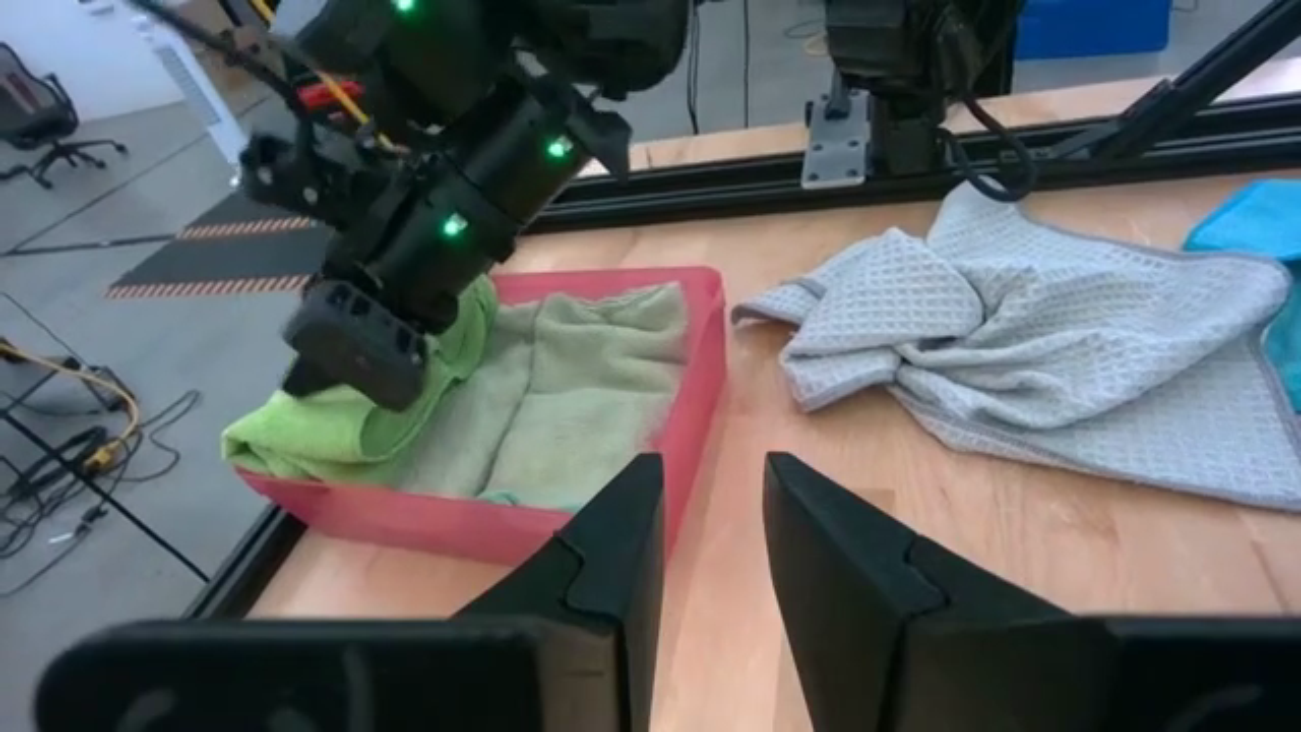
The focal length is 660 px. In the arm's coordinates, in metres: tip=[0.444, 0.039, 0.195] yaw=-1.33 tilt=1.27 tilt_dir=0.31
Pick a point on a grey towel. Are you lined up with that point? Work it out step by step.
Grey towel: pixel (1060, 344)
Going straight down, the gripper lands: below the picture
Gap right in the picture ≈ 0.170 m
Gap up in the picture ≈ 0.200 m
Picture right, in the arm's axes = (cos(yaw), sin(yaw)) = (cos(-1.33), sin(-1.33)) = (0.238, -0.971)
Picture up, in the arm's axes = (-sin(yaw), cos(yaw)) = (0.971, 0.238)
Move = gap right * picture right + gap up * picture up = 0.170 * (0.238, -0.971) + 0.200 * (0.971, 0.238) = (0.235, -0.117) m
Goal = tip + move = (0.444, 0.039) + (0.235, -0.117) = (0.679, -0.078) m
Length of the move = sqrt(0.235^2 + (-0.117)^2) = 0.263 m
Lined up (within 0.02 m)? 0.263 >= 0.02, so no
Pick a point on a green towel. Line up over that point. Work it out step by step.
Green towel: pixel (332, 438)
Going straight down, the gripper lands: below the picture
Gap right in the picture ≈ -0.221 m
Gap up in the picture ≈ 0.188 m
Picture right, in the arm's axes = (cos(yaw), sin(yaw)) = (cos(-1.33), sin(-1.33)) = (0.238, -0.971)
Picture up, in the arm's axes = (-sin(yaw), cos(yaw)) = (0.971, 0.238)
Move = gap right * picture right + gap up * picture up = -0.221 * (0.238, -0.971) + 0.188 * (0.971, 0.238) = (0.130, 0.259) m
Goal = tip + move = (0.444, 0.039) + (0.130, 0.259) = (0.574, 0.298) m
Length of the move = sqrt(0.130^2 + 0.259^2) = 0.290 m
Already lined up (within 0.02 m)? 0.290 >= 0.02, so no
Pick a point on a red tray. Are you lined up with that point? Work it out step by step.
Red tray: pixel (476, 529)
Going straight down, the gripper lands: below the picture
Gap right in the picture ≈ -0.138 m
Gap up in the picture ≈ 0.138 m
Picture right, in the arm's axes = (cos(yaw), sin(yaw)) = (cos(-1.33), sin(-1.33)) = (0.238, -0.971)
Picture up, in the arm's axes = (-sin(yaw), cos(yaw)) = (0.971, 0.238)
Move = gap right * picture right + gap up * picture up = -0.138 * (0.238, -0.971) + 0.138 * (0.971, 0.238) = (0.101, 0.167) m
Goal = tip + move = (0.444, 0.039) + (0.101, 0.167) = (0.545, 0.206) m
Length of the move = sqrt(0.101^2 + 0.167^2) = 0.195 m
Lined up (within 0.02 m)? 0.195 >= 0.02, so no
